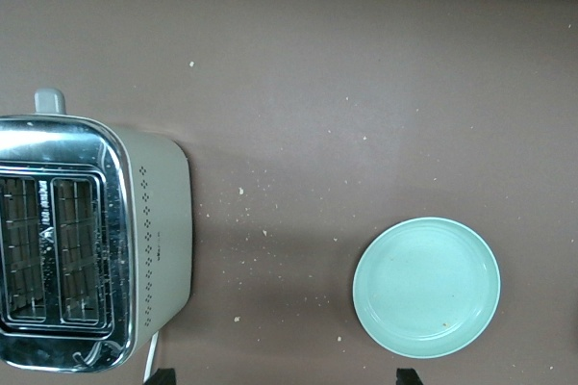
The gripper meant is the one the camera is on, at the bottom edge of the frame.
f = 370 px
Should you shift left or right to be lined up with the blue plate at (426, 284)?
right
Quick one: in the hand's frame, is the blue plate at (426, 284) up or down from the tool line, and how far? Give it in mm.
down by 38
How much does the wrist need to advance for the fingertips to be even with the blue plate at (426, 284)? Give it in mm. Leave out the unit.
354
